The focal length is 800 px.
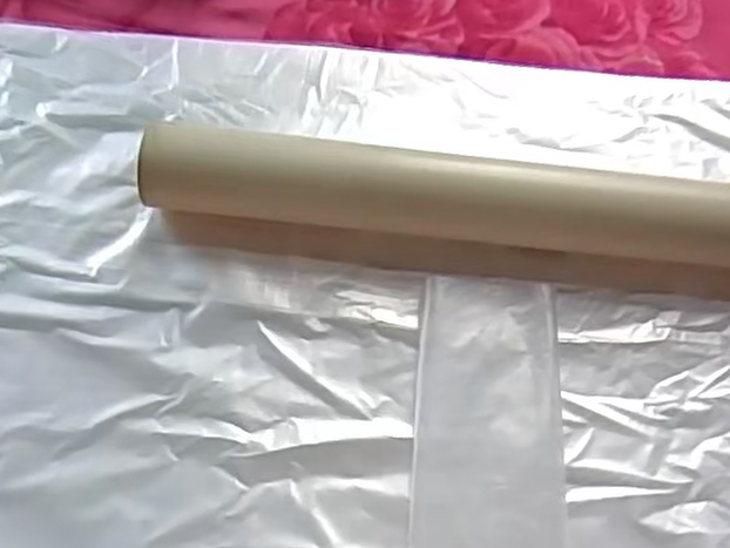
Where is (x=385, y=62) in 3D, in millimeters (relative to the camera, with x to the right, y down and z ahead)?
(11, -109, 407)

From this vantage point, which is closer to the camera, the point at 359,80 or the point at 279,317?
the point at 279,317

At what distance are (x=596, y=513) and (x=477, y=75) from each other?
0.219 m

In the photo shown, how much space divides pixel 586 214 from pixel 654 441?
0.354 ft

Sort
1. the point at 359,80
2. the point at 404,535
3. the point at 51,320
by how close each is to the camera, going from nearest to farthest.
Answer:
the point at 404,535 → the point at 51,320 → the point at 359,80

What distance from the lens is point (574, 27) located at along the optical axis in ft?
1.390

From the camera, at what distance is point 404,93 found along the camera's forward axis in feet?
1.307

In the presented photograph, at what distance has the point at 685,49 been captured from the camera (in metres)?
0.418

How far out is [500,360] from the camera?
1.117 feet

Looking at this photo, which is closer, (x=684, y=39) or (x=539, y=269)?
(x=539, y=269)

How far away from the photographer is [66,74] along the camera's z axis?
401 millimetres

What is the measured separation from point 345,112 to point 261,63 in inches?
1.99

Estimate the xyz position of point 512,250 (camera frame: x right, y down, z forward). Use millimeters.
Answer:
(68, -11, 364)

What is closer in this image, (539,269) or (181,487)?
(181,487)

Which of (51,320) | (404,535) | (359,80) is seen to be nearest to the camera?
(404,535)

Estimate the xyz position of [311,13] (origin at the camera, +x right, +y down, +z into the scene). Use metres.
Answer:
(-0.029, -0.140, 0.424)

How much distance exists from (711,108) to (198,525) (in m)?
0.312

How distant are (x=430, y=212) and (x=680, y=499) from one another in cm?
15.9

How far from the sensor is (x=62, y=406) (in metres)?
0.340

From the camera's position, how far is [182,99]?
1.288 ft

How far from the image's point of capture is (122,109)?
1.292ft

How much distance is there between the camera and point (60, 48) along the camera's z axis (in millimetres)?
406
